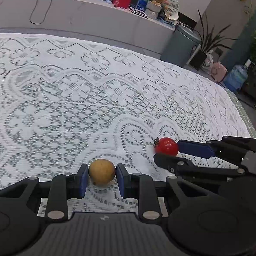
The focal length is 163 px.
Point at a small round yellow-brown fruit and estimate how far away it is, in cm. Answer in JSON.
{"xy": [102, 172], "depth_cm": 14.7}
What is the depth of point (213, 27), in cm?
127.2
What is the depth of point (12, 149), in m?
0.162
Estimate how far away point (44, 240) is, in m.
0.044
